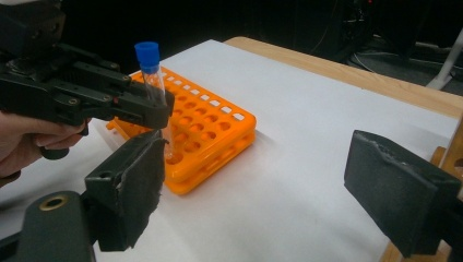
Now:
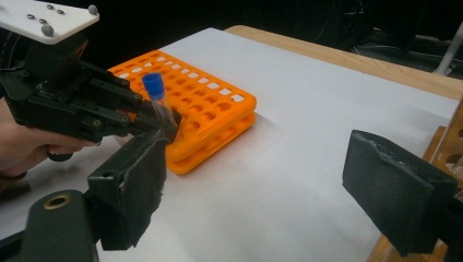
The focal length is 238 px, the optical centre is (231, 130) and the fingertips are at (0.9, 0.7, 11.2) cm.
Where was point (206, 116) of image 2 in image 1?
[207, 135]
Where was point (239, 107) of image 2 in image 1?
[240, 126]
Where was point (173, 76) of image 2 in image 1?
[174, 93]
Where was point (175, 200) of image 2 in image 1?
[175, 219]
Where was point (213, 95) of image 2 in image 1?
[214, 113]
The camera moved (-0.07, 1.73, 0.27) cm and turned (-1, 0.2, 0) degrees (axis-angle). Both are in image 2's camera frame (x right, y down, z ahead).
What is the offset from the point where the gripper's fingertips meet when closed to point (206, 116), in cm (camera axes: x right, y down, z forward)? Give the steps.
Same point in image 1: (207, 135)
Lens distortion: small
With the camera's turn undone = (207, 135) rotated by (1, -0.2, 0) degrees = (206, 131)
Shift in y = 131 - 116 = 15 px
Pixels from centre = 131 - 130 = 1 px
Depth = (focal length × move down - pixels from centre × move ahead) / shift = (238 × 1.73 - 1 × 0.27) / 15 = (411.74 - 0.27) / 15 = 411.47 / 15 = 27.4 cm
Right of the camera = (x - centre x) × depth / focal length = (206 - 231) × 27.4 / 238 = -2.9 cm
Down from the camera = (y - centre y) × depth / focal length = (116 - 130) × 27.4 / 238 = -1.6 cm
From the fingertips = (right, down, depth) - fingertips = (-2.9, -1.6, 27.4) - (0.9, 0.7, 11.2) = (-3.8, -2.3, 16.2) cm
Between the fingers? no
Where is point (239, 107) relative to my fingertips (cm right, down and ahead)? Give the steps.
Same point in image 1: (240, 126)
Lens distortion: small
With the camera's turn undone = (240, 126) rotated by (1, -0.2, 0) degrees = (239, 122)
Shift in y = 122 - 107 = 15 px
Pixels from centre = 122 - 130 = -8 px
Depth = (focal length × move down - pixels from centre × move ahead) / shift = (238 × 1.73 - (-8) × 0.27) / 15 = (411.74 - (-2.16)) / 15 = 413.9 / 15 = 27.6 cm
Right of the camera = (x - centre x) × depth / focal length = (239 - 231) × 27.6 / 238 = 0.9 cm
Down from the camera = (y - centre y) × depth / focal length = (107 - 130) × 27.6 / 238 = -2.7 cm
From the fingertips = (right, down, depth) - fingertips = (0.9, -2.7, 27.6) - (0.9, 0.7, 11.2) = (0.0, -3.4, 16.4) cm
Between the fingers? no
